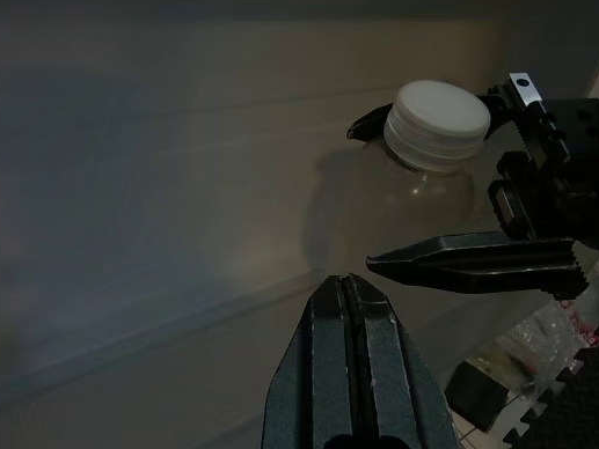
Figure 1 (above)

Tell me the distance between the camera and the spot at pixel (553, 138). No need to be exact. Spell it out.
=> seven inches
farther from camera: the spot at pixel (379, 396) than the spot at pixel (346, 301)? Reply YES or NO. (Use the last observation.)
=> NO
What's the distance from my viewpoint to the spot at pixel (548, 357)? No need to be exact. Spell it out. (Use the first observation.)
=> thirty-six inches
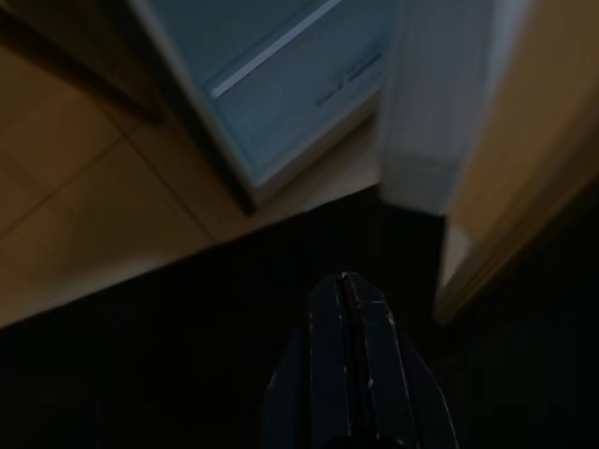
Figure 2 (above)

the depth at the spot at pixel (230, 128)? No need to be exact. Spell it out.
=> twenty-two inches
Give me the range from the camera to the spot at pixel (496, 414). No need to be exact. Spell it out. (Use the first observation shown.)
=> thirty-five inches
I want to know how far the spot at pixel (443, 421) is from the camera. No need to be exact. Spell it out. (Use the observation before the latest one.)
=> three inches
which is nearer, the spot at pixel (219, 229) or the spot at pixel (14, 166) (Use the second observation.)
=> the spot at pixel (219, 229)
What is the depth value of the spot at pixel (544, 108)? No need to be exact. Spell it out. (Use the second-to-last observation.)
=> seven inches
